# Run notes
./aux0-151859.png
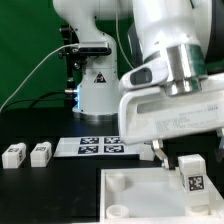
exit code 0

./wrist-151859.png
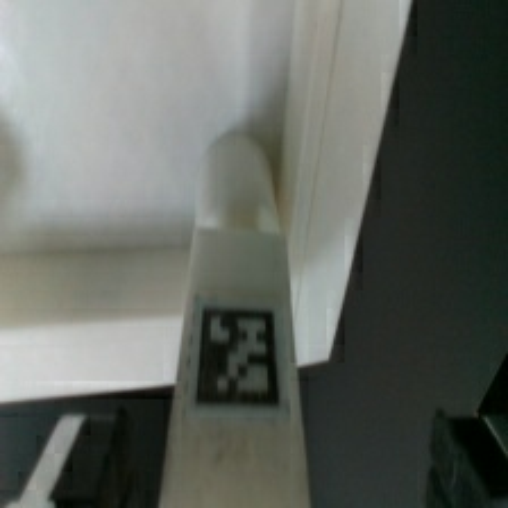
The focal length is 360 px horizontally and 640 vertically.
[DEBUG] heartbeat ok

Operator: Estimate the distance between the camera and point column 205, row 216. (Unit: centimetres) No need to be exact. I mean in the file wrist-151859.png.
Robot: Close to 13 cm.
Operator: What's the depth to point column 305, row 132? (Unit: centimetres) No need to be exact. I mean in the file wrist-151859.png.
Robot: Approximately 12 cm.
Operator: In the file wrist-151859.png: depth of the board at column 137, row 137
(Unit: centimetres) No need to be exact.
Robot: 14 cm from the camera.
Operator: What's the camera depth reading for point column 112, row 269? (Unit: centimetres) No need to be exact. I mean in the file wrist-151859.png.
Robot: Around 15 cm.
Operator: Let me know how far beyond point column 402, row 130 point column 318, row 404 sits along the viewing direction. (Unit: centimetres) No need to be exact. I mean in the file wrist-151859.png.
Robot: About 8 cm.
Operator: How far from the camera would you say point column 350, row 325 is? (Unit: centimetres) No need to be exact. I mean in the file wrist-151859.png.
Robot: Estimated at 21 cm.
